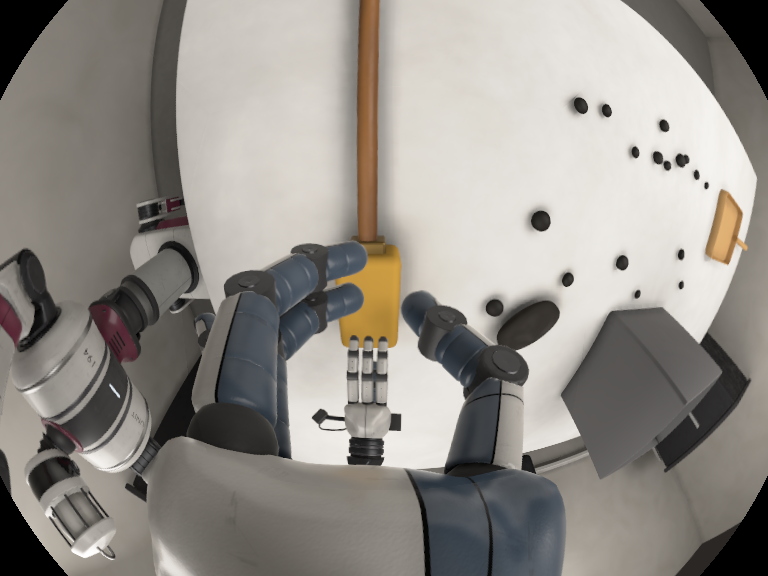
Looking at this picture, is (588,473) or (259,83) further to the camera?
(588,473)

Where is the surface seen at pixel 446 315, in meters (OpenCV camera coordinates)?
(0.028, 0.012, 0.113)

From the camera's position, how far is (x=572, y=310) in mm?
555

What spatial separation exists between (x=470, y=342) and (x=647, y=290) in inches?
36.91

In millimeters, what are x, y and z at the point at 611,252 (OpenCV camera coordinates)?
(575, -90, 468)

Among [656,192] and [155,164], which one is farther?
[155,164]

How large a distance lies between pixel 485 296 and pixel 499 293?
3.4 centimetres

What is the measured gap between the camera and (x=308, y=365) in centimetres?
62.9

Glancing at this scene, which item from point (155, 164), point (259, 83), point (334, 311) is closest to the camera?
point (334, 311)

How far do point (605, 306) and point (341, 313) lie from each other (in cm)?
79.3

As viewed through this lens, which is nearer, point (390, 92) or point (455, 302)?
point (390, 92)

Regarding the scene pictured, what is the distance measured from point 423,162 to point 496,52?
0.257 meters

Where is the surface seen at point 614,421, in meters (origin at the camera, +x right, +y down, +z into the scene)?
(0.672, 0.389, 0.462)

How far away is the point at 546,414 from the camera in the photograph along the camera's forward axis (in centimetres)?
83.1

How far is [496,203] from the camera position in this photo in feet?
1.392

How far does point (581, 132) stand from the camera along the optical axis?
0.337 metres

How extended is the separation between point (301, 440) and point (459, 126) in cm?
111.0

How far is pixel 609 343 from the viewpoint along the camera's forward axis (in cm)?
54.8

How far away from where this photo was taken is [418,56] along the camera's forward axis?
294mm

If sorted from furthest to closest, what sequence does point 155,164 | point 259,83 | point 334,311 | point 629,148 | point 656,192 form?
point 155,164 → point 656,192 → point 629,148 → point 259,83 → point 334,311

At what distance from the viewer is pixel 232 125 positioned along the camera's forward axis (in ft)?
1.112

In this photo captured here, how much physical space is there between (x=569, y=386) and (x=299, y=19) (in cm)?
123.4

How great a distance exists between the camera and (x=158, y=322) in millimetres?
1108
